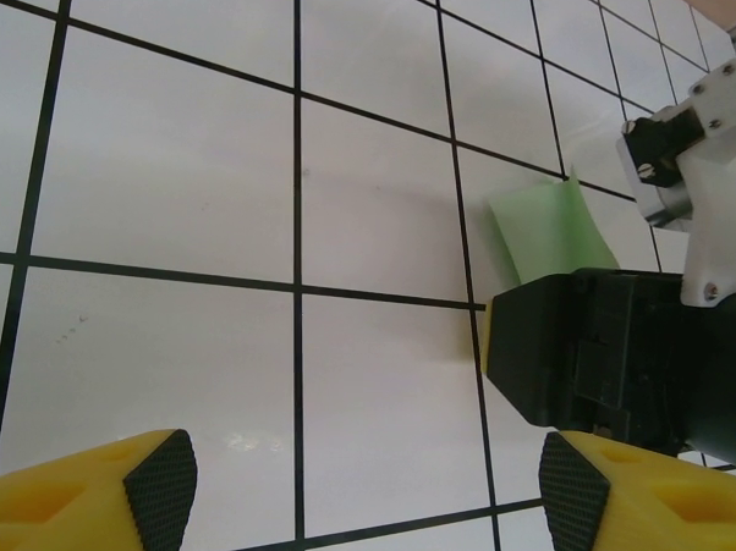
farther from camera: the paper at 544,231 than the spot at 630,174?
yep
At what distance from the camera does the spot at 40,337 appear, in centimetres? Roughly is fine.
Its depth is about 16 cm.
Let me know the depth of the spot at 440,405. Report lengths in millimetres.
It's about 231 mm away.
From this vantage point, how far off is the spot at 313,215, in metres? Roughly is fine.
Estimated at 0.22 m.
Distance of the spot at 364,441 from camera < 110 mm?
nope
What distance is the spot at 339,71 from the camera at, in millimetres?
The camera is 256 mm from the spot at 339,71.
